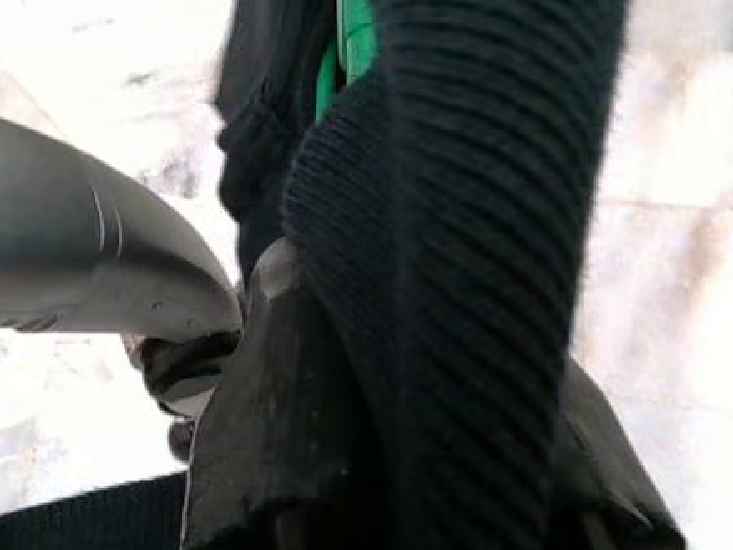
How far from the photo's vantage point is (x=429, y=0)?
3.15 inches

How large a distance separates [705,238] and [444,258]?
35.19 inches

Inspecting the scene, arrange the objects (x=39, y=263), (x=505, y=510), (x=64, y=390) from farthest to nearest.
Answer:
(x=64, y=390) > (x=39, y=263) > (x=505, y=510)

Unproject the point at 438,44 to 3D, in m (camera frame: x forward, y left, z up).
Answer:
(0.080, -0.008, 0.026)

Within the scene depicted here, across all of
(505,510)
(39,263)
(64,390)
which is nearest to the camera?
(505,510)

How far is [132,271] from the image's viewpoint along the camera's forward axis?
315 mm

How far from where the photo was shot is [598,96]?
0.082 metres

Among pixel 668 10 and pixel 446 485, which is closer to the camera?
pixel 446 485

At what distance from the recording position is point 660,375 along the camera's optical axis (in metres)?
0.793

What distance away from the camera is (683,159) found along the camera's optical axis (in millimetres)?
925

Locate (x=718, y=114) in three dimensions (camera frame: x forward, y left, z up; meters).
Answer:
(0.955, -0.468, 0.213)

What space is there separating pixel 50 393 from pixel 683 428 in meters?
0.782

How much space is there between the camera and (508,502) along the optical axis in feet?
0.243

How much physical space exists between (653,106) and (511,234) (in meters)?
0.989

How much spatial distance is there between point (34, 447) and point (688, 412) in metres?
0.800

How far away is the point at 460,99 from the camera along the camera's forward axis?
0.255 feet

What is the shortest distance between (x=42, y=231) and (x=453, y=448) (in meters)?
0.237

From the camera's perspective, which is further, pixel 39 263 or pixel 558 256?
pixel 39 263

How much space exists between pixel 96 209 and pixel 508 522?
26.1cm

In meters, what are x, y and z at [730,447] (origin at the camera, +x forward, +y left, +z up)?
(0.752, -0.391, -0.186)

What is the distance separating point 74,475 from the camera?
0.817 m

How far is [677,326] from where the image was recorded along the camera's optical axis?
0.820 meters
